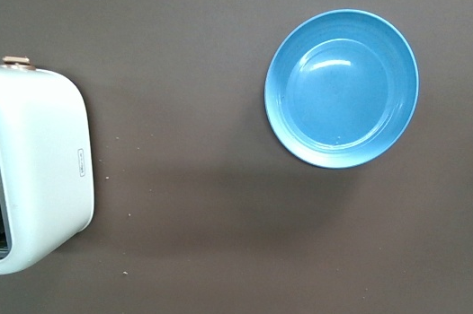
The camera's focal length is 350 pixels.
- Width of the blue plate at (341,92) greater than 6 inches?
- Yes.
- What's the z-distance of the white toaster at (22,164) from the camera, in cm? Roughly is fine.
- Approx. 35 centimetres.
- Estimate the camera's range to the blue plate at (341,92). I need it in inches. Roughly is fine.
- Approx. 18 inches.
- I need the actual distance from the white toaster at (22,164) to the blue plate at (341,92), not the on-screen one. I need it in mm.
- Approx. 391 millimetres.
